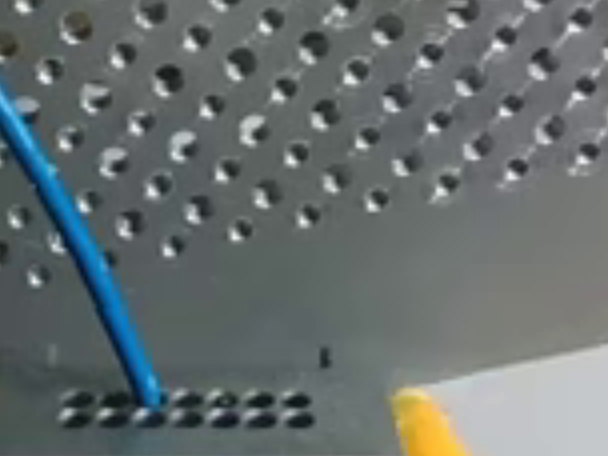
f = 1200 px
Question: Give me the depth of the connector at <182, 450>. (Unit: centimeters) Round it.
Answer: Approx. 11 centimeters.

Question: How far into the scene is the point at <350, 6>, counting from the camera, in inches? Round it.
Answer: Approx. 13 inches.

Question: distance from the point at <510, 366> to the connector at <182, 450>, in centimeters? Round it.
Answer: Approx. 28 centimeters.

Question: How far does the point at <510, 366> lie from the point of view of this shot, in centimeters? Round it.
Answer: Approx. 38 centimeters.

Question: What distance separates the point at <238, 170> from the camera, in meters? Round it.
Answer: Approx. 0.34 meters.

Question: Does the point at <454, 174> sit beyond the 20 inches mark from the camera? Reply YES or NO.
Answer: NO.

